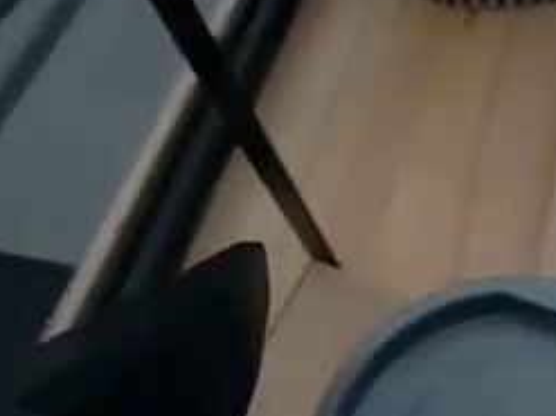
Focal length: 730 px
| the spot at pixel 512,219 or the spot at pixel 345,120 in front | spot at pixel 512,219 |
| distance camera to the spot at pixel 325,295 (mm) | 236 |
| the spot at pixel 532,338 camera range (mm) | 100 |
